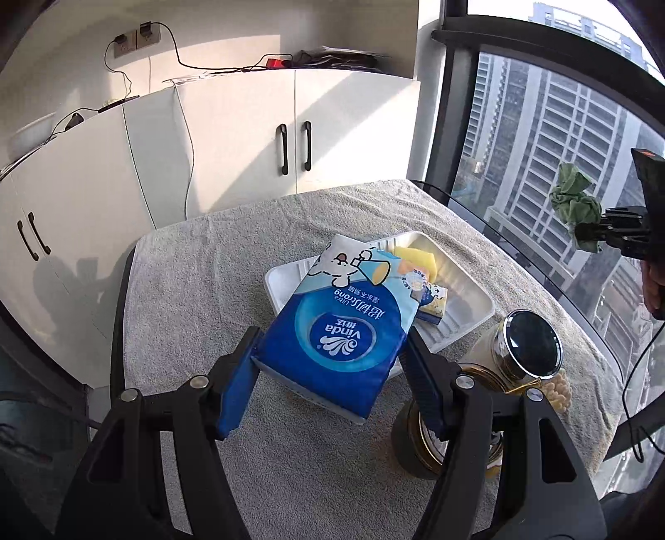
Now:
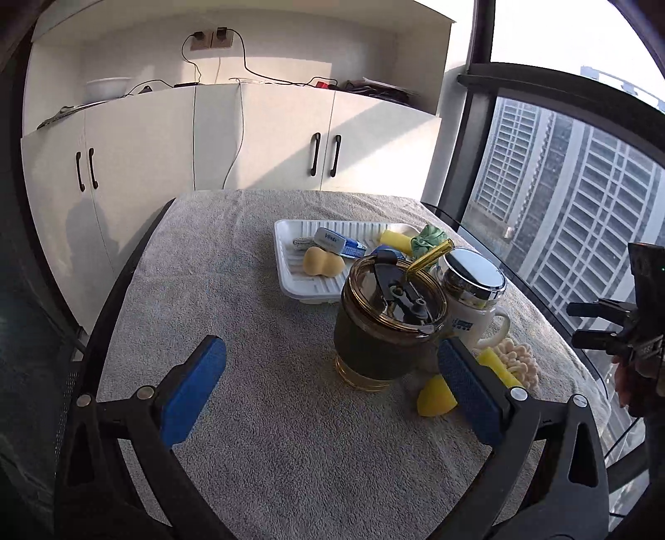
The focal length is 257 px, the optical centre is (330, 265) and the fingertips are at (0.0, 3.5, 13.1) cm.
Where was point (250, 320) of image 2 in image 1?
[285, 431]
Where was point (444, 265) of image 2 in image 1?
[503, 348]
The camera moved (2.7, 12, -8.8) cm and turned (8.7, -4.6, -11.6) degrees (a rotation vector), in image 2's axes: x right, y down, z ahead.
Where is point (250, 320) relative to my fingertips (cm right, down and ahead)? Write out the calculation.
Same point in image 1: (285, 431)
Lens distortion: too large to triangulate
Estimated depth ≈ 27.9 cm
Right of the camera ≈ -9.1 cm
Down from the camera ≈ 6.3 cm
From the fingertips = (right, down, depth) − fingertips = (-9.1, 6.3, 27.9) − (0.0, 3.5, 13.1) = (-9.1, 2.8, 14.8) cm
Between the fingers? no
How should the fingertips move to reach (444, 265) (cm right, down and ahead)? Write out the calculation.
Same point in image 1: (503, 348)
Lens distortion: too large to triangulate
Estimated depth ≈ 22.0 cm
Right of the camera ≈ 10.5 cm
Down from the camera ≈ -0.1 cm
From the fingertips = (right, down, depth) − fingertips = (10.5, -0.1, 22.0) − (0.0, 3.5, 13.1) = (10.5, -3.6, 8.9) cm
Between the fingers? no
